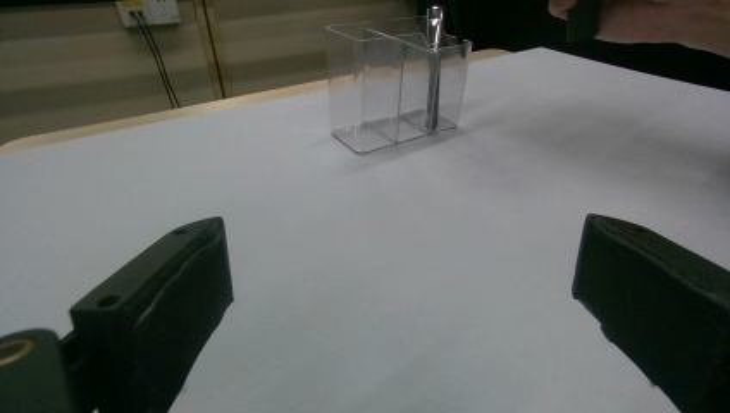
> Is point x=284, y=104 more remote from the camera than point x=147, y=200? (yes/no)
Yes
> Compute the norm of the vector from the organiser located at x=384, y=95 to point x=284, y=104. (in millimeters)
164 mm
> What distance is point x=594, y=307 from the camera at, in millimeters?
Looks like 87 mm.
> How far off is the organiser located at x=384, y=95 from whoever took this picture, in millimeters?
321 mm from the camera.
